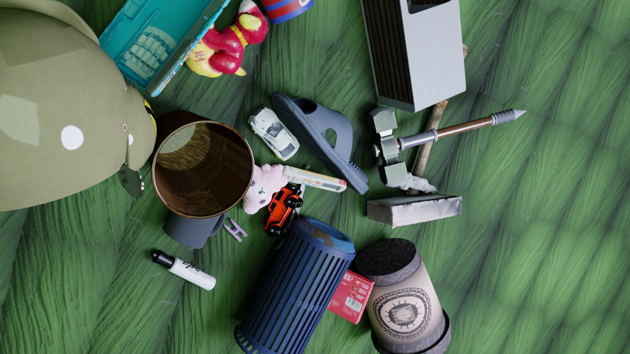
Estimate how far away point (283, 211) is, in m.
0.789
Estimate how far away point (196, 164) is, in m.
0.584
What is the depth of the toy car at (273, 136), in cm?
77.4
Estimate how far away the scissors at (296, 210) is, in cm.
84.6
